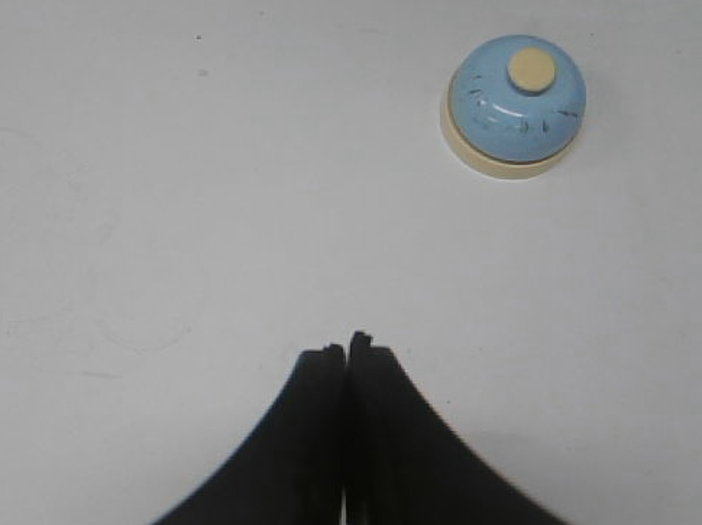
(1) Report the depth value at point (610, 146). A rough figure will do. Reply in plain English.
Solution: 335mm, roughly.
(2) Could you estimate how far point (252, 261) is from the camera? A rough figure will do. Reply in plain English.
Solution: Maybe 316mm.
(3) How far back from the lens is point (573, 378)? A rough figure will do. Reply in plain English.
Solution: Estimated at 304mm.
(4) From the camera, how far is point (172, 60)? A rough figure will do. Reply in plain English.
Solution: Looks like 344mm.
